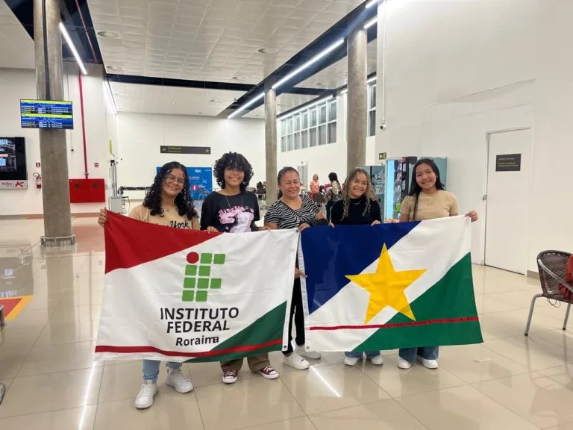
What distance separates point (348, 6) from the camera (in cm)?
731

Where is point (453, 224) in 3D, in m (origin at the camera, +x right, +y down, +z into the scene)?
(1.15, 0.06, 2.73)

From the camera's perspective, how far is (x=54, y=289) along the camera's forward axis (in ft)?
15.8

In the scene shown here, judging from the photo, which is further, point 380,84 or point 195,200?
point 195,200

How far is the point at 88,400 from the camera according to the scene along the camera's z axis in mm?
2391

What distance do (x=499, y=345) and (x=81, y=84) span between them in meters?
13.0

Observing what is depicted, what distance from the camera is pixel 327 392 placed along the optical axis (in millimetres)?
2467

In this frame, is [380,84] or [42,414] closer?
[42,414]

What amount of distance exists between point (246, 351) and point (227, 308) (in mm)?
296

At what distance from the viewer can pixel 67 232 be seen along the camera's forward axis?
25.7 ft

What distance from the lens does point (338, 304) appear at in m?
2.61

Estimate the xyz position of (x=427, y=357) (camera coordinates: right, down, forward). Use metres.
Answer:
(0.99, 1.00, 2.79)

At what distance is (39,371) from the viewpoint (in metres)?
2.75

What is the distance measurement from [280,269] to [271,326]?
0.36 meters

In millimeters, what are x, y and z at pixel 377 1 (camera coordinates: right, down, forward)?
(1807, -4262, 7906)

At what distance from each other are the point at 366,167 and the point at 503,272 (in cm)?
311

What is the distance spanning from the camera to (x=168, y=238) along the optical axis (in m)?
2.38

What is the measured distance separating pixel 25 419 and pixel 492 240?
586 cm

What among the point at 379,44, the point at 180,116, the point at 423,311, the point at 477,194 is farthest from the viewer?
the point at 180,116

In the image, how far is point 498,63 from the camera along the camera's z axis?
218 inches

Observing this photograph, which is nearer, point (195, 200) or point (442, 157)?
point (442, 157)

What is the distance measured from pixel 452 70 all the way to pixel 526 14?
1259mm

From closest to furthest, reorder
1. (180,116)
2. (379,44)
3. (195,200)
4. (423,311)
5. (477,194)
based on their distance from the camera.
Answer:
(423,311), (477,194), (379,44), (195,200), (180,116)
